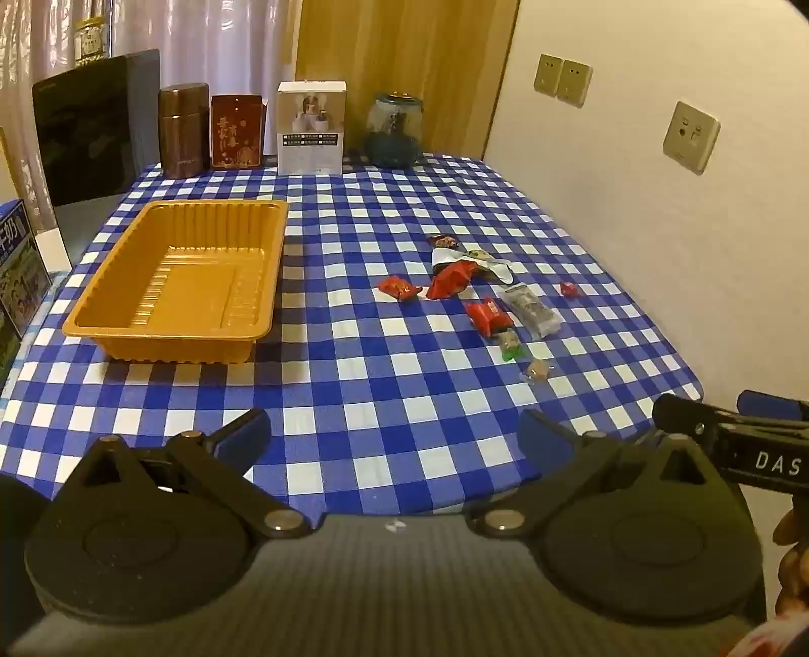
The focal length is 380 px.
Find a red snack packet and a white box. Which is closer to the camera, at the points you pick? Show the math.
Red snack packet: pixel (453, 279), depth ≈ 45.4 cm
White box: pixel (310, 110), depth ≈ 63.6 cm
Depths: 45.4 < 63.6
Answer: red snack packet
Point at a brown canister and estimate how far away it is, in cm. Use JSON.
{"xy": [183, 112], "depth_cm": 58.3}
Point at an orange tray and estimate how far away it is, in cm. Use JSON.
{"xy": [183, 288], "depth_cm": 42.2}
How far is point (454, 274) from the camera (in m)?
0.45
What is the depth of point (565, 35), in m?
0.56
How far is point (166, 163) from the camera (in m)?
0.64
